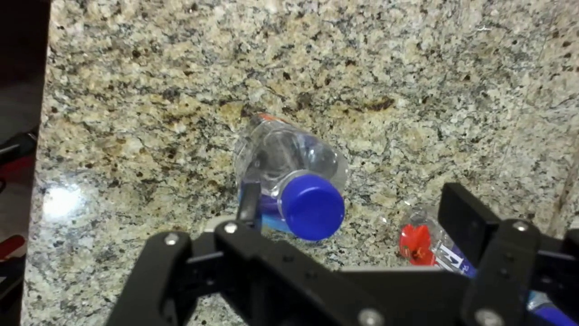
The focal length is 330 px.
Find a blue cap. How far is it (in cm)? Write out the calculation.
Location: (312, 202)
Opposite edges: (297, 176), (327, 236)
Size in the image = √((327 - 297)² + (236 - 176)²) = 67 px
Actual size ≈ 3.4 cm
Distance = focal length × actual size / size in the image = 330 × 3.4 / 67 = 16.7 cm
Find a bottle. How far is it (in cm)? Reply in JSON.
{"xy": [415, 241], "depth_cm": 33.9}
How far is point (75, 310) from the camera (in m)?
0.328
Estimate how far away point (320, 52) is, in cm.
31.9
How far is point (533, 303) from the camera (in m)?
0.236
